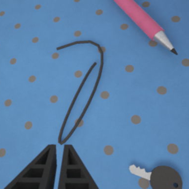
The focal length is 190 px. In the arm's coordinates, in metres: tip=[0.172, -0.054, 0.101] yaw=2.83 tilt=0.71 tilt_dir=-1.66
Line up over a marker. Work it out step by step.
Marker: at (145, 23)
Where the gripper would land if lowered vertically: (88, 162)
Error right in the picture ≈ 0.071 m
Error up in the picture ≈ 0.149 m
Picture right, in the arm's axes = (cos(yaw), sin(yaw)) = (cos(2.83), sin(2.83)) = (-0.952, 0.307)
Picture up, in the arm's axes = (-sin(yaw), cos(yaw)) = (-0.307, -0.952)
Move = error right × picture right + error up × picture up = 0.071 × (-0.952, 0.307) + 0.149 × (-0.307, -0.952) = (-0.113, -0.120) m
New position = tip + move = (0.172, -0.054) + (-0.113, -0.120) = (0.059, -0.174) m
Length of the move = √((-0.113)² + (-0.120)²) = 0.165 m
Lined up before moving (within 0.02 m)? 0.165 ≥ 0.02, so no
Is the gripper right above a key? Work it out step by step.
Key: at (160, 176)
Where the gripper would land if lowered vertically: (88, 162)
Error right in the picture ≈ 0.066 m
Error up in the picture ≈ -0.012 m
Picture right, in the arm's axes = (cos(yaw), sin(yaw)) = (cos(2.83), sin(2.83)) = (-0.952, 0.307)
Picture up, in the arm's axes = (-sin(yaw), cos(yaw)) = (-0.307, -0.952)
Move = error right × picture right + error up × picture up = 0.066 × (-0.952, 0.307) + (-0.012) × (-0.307, -0.952) = (-0.059, 0.032) m
New position = tip + move = (0.172, -0.054) + (-0.059, 0.032) = (0.113, -0.022) m
Length of the move = √((-0.059)² + 0.032²) = 0.067 m
Lined up (within 0.02 m)? 0.067 ≥ 0.02, so no
